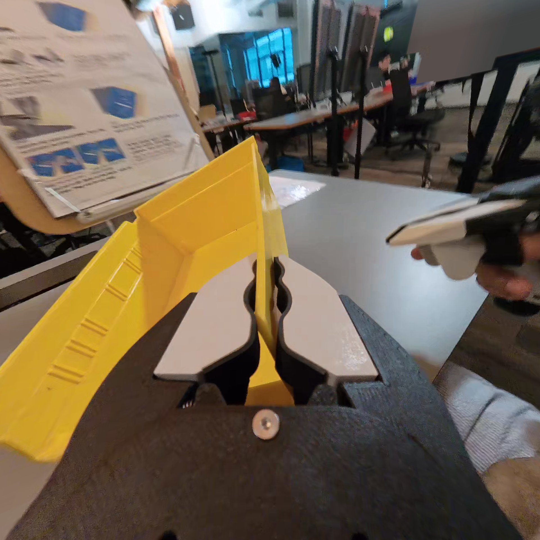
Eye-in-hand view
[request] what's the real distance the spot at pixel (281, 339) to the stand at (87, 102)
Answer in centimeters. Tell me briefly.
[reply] Estimated: 52.0 cm.
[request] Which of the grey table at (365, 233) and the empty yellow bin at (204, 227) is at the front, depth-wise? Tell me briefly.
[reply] The empty yellow bin.
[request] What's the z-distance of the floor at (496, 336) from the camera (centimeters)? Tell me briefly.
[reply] 98.4 cm, roughly.
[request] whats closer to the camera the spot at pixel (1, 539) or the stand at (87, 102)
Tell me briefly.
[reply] The spot at pixel (1, 539).
